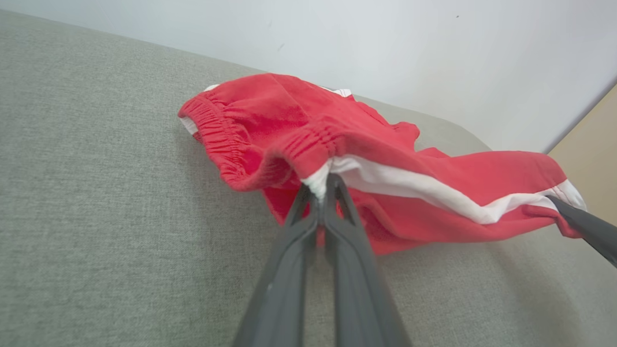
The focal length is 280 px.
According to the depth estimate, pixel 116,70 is 251 millimetres from the camera.
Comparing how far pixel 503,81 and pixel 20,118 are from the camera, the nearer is pixel 20,118.
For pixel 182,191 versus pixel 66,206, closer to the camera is pixel 66,206.
